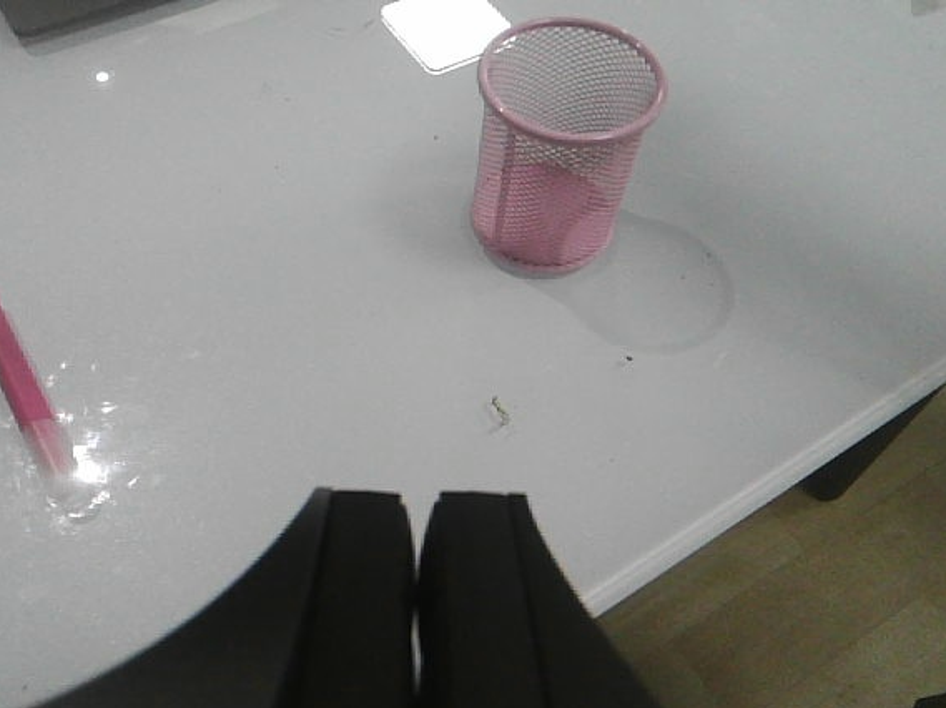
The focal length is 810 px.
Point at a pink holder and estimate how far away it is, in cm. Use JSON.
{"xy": [571, 142], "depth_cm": 36.2}
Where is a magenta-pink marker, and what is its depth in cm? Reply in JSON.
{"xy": [15, 378], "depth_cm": 39.1}
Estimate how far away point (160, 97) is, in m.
0.514
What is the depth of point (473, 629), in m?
0.084
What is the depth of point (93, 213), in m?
0.462
